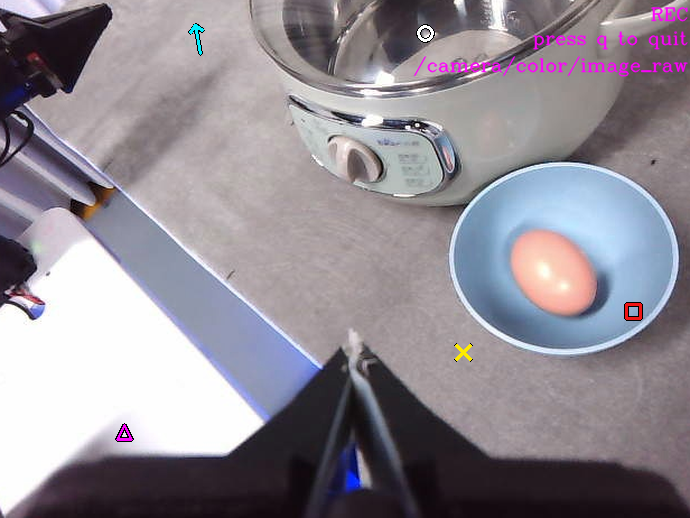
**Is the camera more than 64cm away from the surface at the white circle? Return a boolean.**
false

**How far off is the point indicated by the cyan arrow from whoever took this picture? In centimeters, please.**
60.2

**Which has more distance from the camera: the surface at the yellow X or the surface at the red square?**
surface at the yellow X

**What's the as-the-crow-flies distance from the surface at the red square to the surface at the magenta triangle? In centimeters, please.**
36.7

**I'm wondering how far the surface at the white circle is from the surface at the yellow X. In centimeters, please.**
28.2

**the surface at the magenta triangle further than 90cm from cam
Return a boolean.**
false

